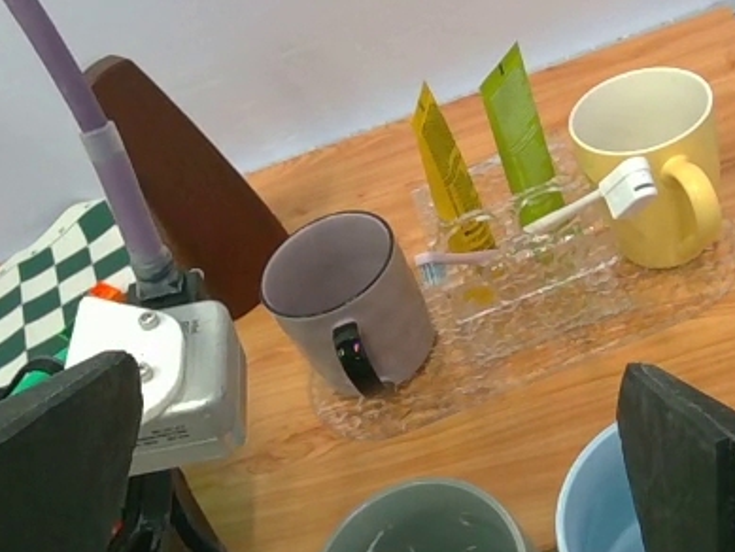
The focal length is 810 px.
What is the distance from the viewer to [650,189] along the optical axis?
0.382 metres

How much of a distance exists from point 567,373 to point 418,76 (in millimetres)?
374

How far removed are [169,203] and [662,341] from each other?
345mm

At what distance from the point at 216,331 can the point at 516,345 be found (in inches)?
12.00

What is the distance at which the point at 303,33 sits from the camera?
2.374 feet

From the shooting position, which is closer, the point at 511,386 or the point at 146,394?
the point at 146,394

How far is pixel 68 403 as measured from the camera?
12.0 centimetres

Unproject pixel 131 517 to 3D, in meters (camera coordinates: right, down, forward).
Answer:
(-0.076, 0.078, 0.265)

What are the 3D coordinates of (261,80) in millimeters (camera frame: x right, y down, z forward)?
(-96, -180, 754)

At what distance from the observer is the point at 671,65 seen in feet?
2.125

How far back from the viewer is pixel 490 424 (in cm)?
47.4

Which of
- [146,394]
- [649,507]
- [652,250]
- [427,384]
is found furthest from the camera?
[427,384]

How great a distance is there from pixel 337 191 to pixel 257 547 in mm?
329

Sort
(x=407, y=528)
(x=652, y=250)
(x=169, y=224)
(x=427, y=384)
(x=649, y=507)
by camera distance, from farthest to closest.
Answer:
(x=169, y=224)
(x=427, y=384)
(x=652, y=250)
(x=407, y=528)
(x=649, y=507)

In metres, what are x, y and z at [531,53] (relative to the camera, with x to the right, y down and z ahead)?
(0.153, -0.205, 0.742)

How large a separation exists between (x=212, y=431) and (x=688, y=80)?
1.179 ft

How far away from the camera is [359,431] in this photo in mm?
509

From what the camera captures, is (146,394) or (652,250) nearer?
(146,394)

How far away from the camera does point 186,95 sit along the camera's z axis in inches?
30.01

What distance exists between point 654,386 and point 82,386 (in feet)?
0.288

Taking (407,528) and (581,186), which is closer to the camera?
(407,528)

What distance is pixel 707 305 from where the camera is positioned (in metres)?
0.470

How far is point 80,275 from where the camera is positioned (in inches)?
30.42
